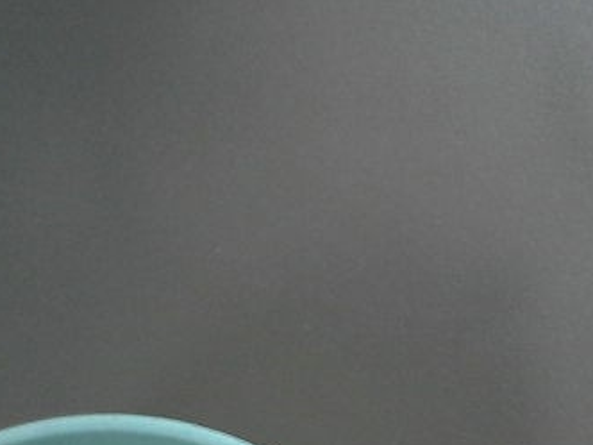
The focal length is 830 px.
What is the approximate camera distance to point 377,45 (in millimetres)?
222

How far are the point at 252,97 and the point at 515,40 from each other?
71 mm

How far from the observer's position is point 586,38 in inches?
8.38

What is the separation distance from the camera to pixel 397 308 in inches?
8.06

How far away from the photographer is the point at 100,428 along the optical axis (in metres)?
0.175

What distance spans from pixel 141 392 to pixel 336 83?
95 millimetres

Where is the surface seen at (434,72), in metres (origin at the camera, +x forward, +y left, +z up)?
(0.218, -0.036, 0.039)

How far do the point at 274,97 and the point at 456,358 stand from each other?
84 mm

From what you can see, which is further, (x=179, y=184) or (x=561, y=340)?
(x=179, y=184)

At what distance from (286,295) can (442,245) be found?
4.1 centimetres

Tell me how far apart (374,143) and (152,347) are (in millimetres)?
77

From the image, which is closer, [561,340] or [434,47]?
[561,340]

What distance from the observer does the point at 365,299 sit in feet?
0.678

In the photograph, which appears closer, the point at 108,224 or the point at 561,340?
the point at 561,340

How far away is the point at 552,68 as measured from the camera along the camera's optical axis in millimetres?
213

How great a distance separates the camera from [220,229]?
218 mm

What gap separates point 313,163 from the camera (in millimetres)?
218

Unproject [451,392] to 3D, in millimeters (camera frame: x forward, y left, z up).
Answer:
(198, -38, -42)

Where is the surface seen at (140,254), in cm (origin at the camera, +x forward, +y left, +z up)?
(22.0, 4.0, -0.9)

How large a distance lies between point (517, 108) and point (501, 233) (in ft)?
0.110

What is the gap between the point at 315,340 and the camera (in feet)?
0.677
